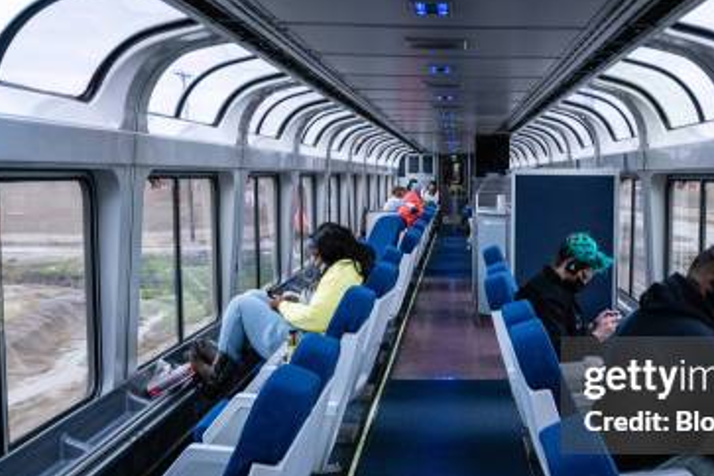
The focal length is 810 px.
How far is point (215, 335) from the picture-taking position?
26.2 ft

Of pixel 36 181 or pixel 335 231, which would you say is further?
pixel 335 231

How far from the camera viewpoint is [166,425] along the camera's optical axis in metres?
5.92

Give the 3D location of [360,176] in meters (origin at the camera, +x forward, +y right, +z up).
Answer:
(20.82, 0.13, 1.57)

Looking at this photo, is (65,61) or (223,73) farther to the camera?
(223,73)

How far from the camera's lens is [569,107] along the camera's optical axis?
33.7 feet

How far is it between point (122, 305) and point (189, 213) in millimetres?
2147

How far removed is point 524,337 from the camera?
116 inches

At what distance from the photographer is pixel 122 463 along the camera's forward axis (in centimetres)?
514

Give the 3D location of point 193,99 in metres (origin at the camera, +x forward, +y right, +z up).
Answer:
(7.59, -1.45, 1.24)

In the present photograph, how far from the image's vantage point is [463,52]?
5387 millimetres

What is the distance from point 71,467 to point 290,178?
24.4 ft

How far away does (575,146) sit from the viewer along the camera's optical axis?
1319 cm

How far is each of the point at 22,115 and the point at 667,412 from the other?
3.38m

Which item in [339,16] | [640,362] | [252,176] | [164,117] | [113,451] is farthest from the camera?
[252,176]

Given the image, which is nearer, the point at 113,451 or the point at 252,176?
the point at 113,451

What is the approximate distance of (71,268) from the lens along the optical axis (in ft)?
17.8

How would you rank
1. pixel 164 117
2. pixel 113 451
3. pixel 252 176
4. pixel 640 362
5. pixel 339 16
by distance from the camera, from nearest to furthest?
pixel 640 362 → pixel 339 16 → pixel 113 451 → pixel 164 117 → pixel 252 176

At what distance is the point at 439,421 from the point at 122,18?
3.52 m

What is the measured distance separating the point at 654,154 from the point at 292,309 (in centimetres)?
389

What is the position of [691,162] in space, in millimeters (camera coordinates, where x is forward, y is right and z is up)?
(6033, 2570, 587)

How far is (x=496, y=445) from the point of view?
5.53m

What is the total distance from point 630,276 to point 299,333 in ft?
16.6
